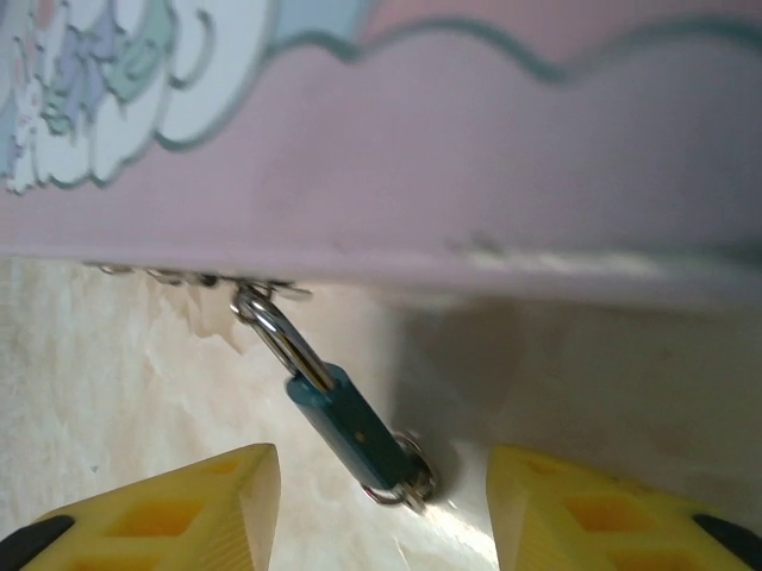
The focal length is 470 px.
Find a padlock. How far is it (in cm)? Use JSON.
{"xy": [347, 422], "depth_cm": 8.9}
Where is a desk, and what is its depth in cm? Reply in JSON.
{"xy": [94, 393], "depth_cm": 23.4}
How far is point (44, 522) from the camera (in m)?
0.064
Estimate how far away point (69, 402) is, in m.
0.256
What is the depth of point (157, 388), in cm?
19.4
